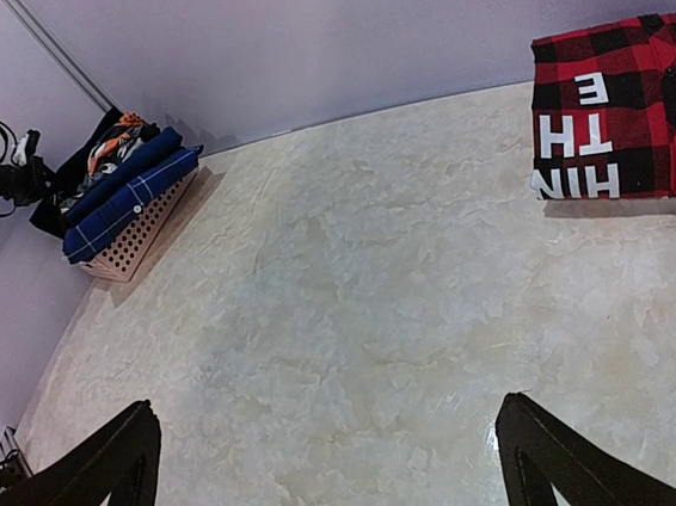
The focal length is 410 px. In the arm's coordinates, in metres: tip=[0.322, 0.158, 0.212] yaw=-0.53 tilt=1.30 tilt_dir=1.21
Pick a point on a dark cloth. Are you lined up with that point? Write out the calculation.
Dark cloth: at (618, 105)
Spot straight below the gripper: (487, 490)
Offset right in the picture ≈ 0.198 m
Offset up in the picture ≈ 0.217 m
Picture right, in the arm's axes = (cos(yaw), sin(yaw)) = (cos(-0.53), sin(-0.53)) = (0.863, -0.506)
Picture up, in the arm's axes = (-sin(yaw), cos(yaw)) = (0.506, 0.863)
Move = offset right × picture right + offset up × picture up = 0.198 × (0.863, -0.506) + 0.217 × (0.506, 0.863) = (0.281, 0.087) m
Goal = tip + move = (0.322, 0.158) + (0.281, 0.087) = (0.603, 0.245) m
Length of the move = √(0.281² + 0.087²) = 0.294 m
Lined up (within 0.02 m)? 0.294 ≥ 0.02, so no
